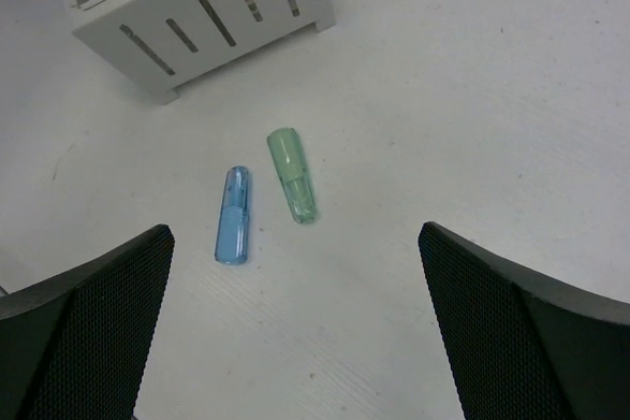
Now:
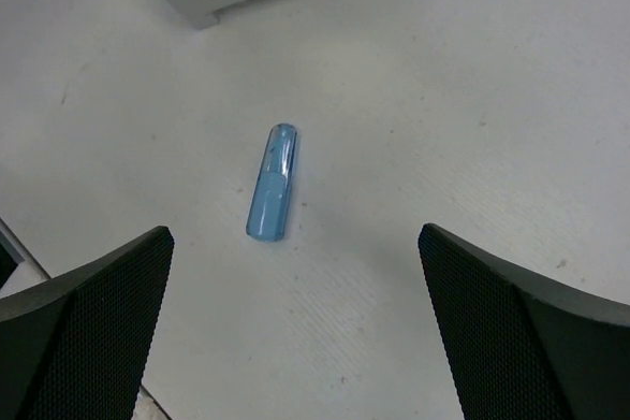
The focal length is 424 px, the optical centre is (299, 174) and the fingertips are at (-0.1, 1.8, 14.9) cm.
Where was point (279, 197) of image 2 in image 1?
[239, 226]
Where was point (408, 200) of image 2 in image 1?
[344, 212]
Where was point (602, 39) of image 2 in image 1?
[468, 69]
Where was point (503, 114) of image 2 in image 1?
[407, 133]
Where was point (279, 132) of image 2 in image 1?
[234, 173]
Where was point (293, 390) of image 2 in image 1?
[270, 394]
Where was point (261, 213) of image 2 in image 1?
[226, 240]
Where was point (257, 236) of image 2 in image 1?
[224, 261]
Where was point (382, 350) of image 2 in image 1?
[342, 344]
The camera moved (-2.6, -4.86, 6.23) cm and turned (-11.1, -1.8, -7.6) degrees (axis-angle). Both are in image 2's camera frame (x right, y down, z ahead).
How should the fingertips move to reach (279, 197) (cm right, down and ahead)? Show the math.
Match in image 1: (239, 226)
Lens distortion: small
Corrected for the turn = (239, 226) rotated by (11.1, 1.8, 7.6) degrees = (252, 136)
Shift in y = 136 - 197 = -61 px
Pixels from centre = 136 - 174 = -38 px
Depth = (focal length * move down - pixels from centre * move ahead) / shift = (424 * (-4.86) - (-38) * 6.23) / (-61) = (-2060.64 - (-236.74)) / (-61) = -1823.9 / (-61) = 29.9 cm
Right of the camera = (x - centre x) * depth / focal length = (279 - 299) * 29.9 / 424 = -1.4 cm
Down from the camera = (y - centre y) * depth / focal length = (197 - 174) * 29.9 / 424 = 1.6 cm
Offset = (right, down, depth) - fingertips = (-1.4, 1.6, 29.9) - (-0.1, 1.8, 14.9) = (-1.3, -0.2, 15.0) cm
Between the fingers? no
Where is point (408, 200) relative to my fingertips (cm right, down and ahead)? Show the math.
Match in image 1: (344, 212)
Lens distortion: small
Corrected for the turn = (344, 212) rotated by (11.1, 1.8, 7.6) degrees = (358, 136)
Shift in y = 136 - 200 = -64 px
Pixels from centre = 136 - 174 = -38 px
Depth = (focal length * move down - pixels from centre * move ahead) / shift = (424 * (-4.86) - (-38) * 6.23) / (-64) = (-2060.64 - (-236.74)) / (-64) = -1823.9 / (-64) = 28.5 cm
Right of the camera = (x - centre x) * depth / focal length = (408 - 299) * 28.5 / 424 = 7.3 cm
Down from the camera = (y - centre y) * depth / focal length = (200 - 174) * 28.5 / 424 = 1.7 cm
Offset = (right, down, depth) - fingertips = (7.3, 1.7, 28.5) - (-0.1, 1.8, 14.9) = (7.4, -0.1, 13.6) cm
Between the fingers? no
